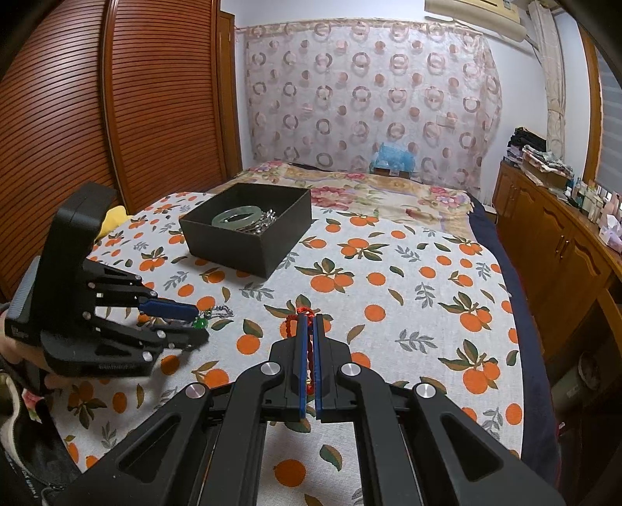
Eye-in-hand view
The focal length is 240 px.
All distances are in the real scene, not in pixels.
measured distance point (514, 228) to point (294, 460): 1.919m
point (514, 228) depth beyond point (294, 460): 1.138m
range point (438, 253) to point (236, 443): 0.310m
viewer distance to point (236, 443): 0.047m
camera range to point (438, 253): 0.285m
point (292, 176) distance from viewpoint: 1.400m
